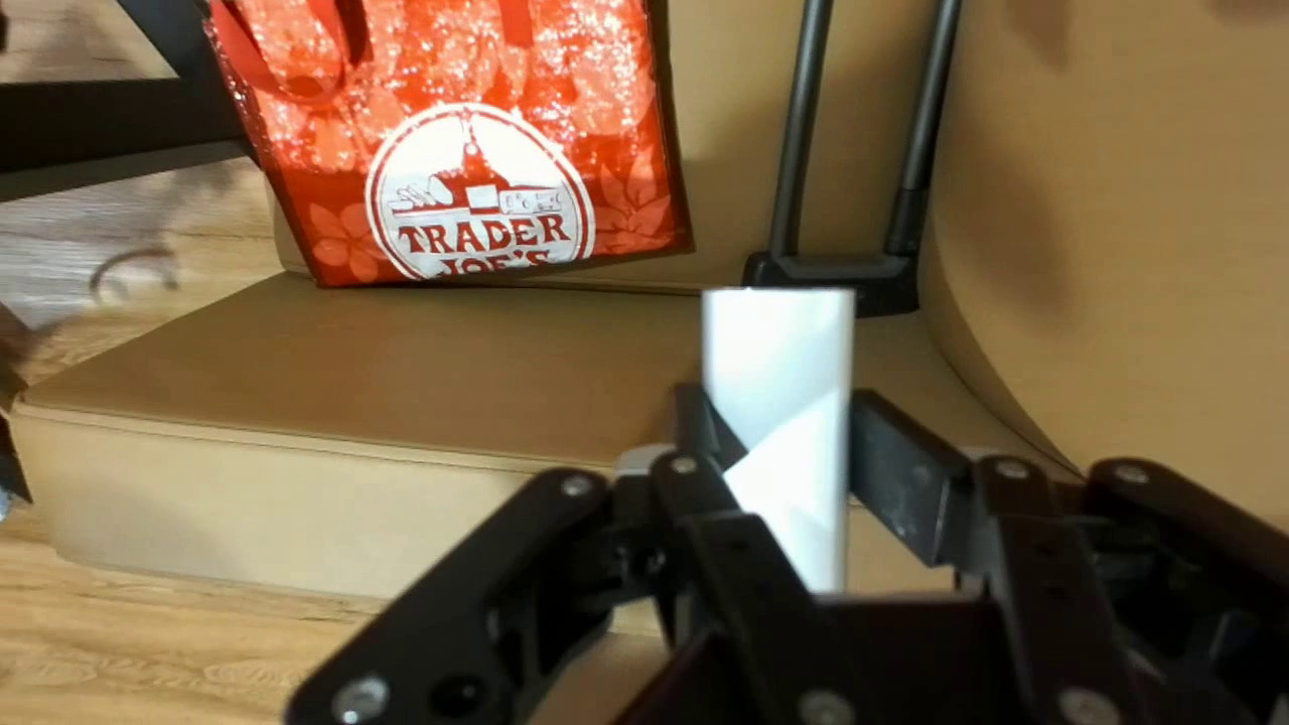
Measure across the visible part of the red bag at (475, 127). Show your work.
True size ≈ 28.7 cm
Endpoints: (255, 145), (662, 112)
Size in pixels = √((662 - 255)² + (145 - 112)²) = 408 px
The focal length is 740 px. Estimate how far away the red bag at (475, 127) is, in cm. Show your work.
Distance from the camera = focal length × true size / size in pixels = 740 × 28.7 / 408 = 52.1 cm
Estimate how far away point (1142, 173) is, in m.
0.307
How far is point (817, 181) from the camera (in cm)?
52.8
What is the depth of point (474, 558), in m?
0.101
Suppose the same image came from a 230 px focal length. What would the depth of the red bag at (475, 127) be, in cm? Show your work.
Distance from the camera = focal length × true size / size in pixels = 230 × 28.7 / 408 = 16.2 cm
